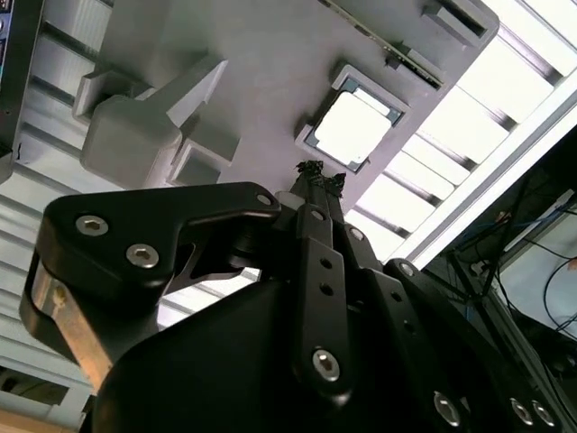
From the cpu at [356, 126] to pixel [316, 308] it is 19.5 cm.
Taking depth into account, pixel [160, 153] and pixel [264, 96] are 14.2 cm apart.
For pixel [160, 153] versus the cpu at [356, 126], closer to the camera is pixel [160, 153].
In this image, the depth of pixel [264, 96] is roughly 25.4 cm.
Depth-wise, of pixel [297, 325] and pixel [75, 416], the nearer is pixel [297, 325].
